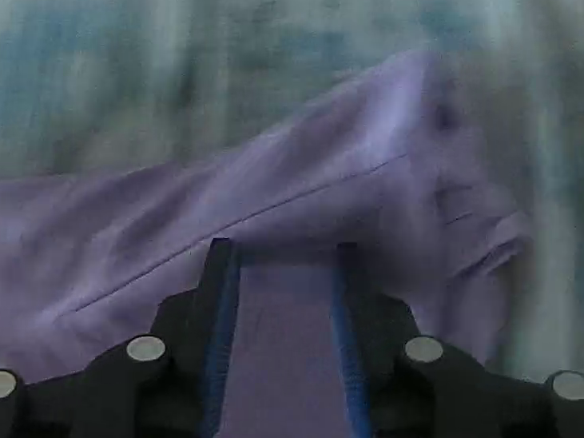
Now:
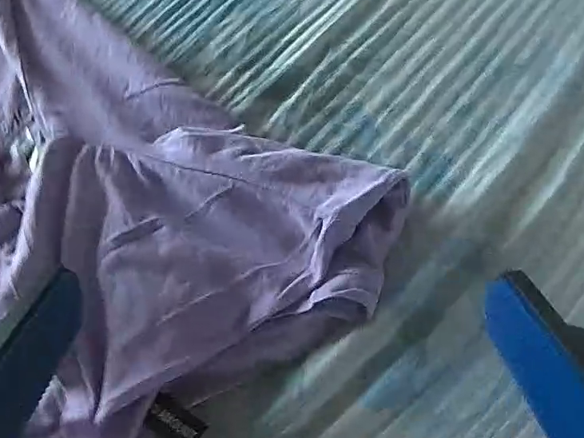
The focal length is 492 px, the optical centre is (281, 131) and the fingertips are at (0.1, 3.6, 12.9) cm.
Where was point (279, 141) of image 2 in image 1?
[243, 141]
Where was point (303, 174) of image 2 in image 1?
[318, 142]
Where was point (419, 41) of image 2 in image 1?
out of view
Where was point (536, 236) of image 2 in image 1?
out of view
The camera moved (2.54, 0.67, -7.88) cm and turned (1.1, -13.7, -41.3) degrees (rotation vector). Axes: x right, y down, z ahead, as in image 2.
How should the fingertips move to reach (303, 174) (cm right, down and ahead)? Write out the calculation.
Same point in image 1: (318, 142)
Lens distortion: small
With the camera's turn undone = (318, 142) rotated by (-1.1, 13.7, 41.3) degrees = (410, 216)
Parallax in x = 410 − 303 = 107 px
Pixels from centre = 410 − 281 = 129 px
Depth = (focal length × move right − pixels from centre × move ahead) / parallax = (492 × 2.54 − 129 × (-7.88)) / 107 = (1249.68 − (-1016.52)) / 107 = 2266.2 / 107 = 21.2 cm
Right of the camera = (x − centre x) × depth / focal length = (303 − 281) × 21.2 / 492 = 0.9 cm
Down from the camera = (y − centre y) × depth / focal length = (174 − 131) × 21.2 / 492 = 1.9 cm
Offset = (right, down, depth) − fingertips = (0.9, 1.9, 21.2) − (0.1, 3.6, 12.9) = (0.8, -1.7, 8.3) cm
If I closed now, would that point be between the fingertips? no
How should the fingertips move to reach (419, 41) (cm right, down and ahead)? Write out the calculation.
Same point in image 1: out of view, so can't triangulate
Depth ≈ 24.5 cm
Right of the camera ≈ 7.1 cm
Down from the camera ≈ -4.7 cm
Offset = (right, down, depth) − fingertips = (7.1, -4.7, 24.5) − (0.1, 3.6, 12.9) = (7.0, -8.3, 11.6) cm
If I closed now, would that point be between the fingertips? no
